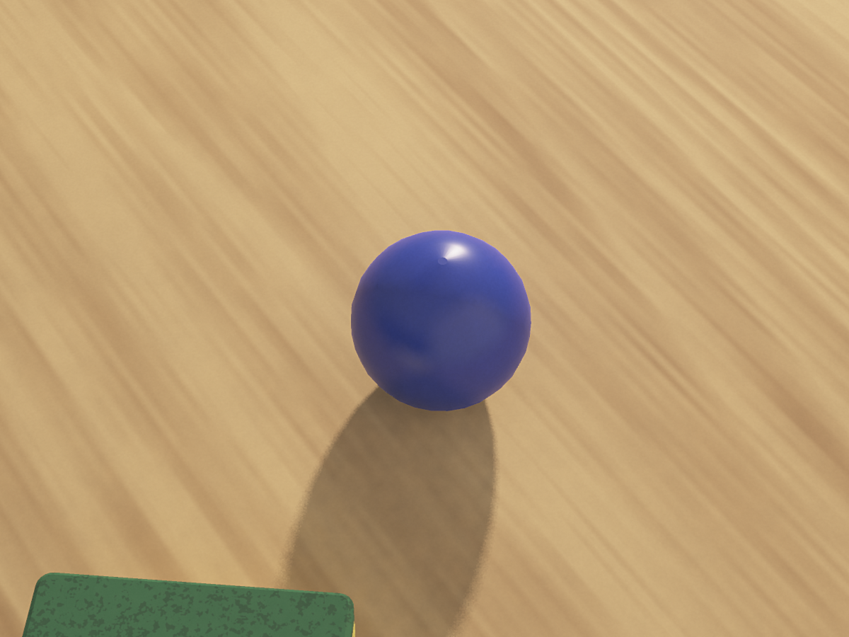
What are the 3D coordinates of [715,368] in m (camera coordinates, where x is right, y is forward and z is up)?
(0.067, 0.371, -0.012)

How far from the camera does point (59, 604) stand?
290mm

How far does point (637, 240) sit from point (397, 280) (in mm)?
83

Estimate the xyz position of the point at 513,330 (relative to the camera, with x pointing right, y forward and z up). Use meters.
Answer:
(0.019, 0.340, -0.002)

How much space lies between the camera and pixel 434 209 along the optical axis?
40.1 centimetres

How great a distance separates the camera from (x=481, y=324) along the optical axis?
335 millimetres

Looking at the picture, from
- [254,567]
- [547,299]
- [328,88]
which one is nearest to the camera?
[254,567]

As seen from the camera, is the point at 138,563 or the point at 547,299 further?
the point at 547,299

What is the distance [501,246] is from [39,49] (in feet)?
0.469

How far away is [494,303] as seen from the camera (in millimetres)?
337

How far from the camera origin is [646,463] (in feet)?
1.160

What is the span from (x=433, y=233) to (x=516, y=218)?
0.057 metres

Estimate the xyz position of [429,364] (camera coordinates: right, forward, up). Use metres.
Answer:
(0.001, 0.335, -0.010)

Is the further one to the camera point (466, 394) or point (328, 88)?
point (328, 88)

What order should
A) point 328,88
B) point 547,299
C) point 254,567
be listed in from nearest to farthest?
point 254,567, point 547,299, point 328,88

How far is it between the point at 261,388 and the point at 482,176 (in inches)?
3.36

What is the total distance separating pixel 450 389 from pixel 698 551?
0.063m

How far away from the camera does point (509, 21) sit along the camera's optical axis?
0.447 m

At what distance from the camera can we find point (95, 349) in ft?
1.220

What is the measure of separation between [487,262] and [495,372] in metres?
0.023

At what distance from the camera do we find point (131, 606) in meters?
0.290

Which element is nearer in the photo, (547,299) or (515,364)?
(515,364)

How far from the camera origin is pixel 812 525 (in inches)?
13.54
